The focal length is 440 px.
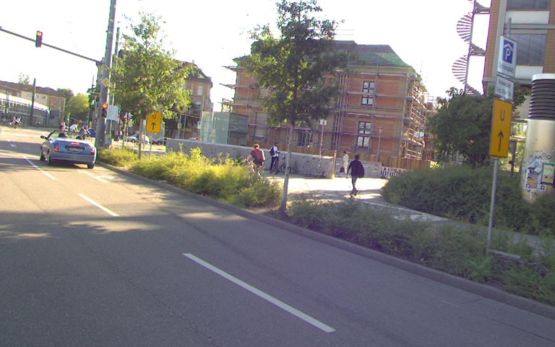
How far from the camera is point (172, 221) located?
29.9ft

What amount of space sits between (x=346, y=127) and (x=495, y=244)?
130 feet

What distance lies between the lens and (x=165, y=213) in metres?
9.97

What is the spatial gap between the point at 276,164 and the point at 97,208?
17133 millimetres

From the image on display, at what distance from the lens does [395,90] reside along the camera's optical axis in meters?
43.5

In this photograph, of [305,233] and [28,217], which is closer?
[28,217]

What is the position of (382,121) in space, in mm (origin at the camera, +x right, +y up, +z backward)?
(10758, 5090, -44323)

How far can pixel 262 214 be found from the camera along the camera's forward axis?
35.8 ft

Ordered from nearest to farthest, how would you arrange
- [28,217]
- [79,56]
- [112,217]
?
[28,217], [112,217], [79,56]

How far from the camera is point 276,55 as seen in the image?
1077 centimetres

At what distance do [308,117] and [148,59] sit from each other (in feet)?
37.1

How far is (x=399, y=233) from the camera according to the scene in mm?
7970

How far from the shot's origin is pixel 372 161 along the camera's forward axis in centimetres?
4099

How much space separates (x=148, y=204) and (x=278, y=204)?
3.36m

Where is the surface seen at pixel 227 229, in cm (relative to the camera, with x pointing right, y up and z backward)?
(-94, -104, -885)

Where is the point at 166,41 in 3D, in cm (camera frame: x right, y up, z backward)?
(-487, 567, -2050)

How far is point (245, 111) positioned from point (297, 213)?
42898mm

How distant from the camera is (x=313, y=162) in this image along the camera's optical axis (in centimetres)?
2770

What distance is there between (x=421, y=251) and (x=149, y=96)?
1497 centimetres

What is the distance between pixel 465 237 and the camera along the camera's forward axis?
715cm

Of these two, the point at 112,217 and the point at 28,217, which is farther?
the point at 112,217

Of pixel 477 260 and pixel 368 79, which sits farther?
pixel 368 79

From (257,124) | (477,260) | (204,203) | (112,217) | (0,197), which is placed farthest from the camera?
(257,124)
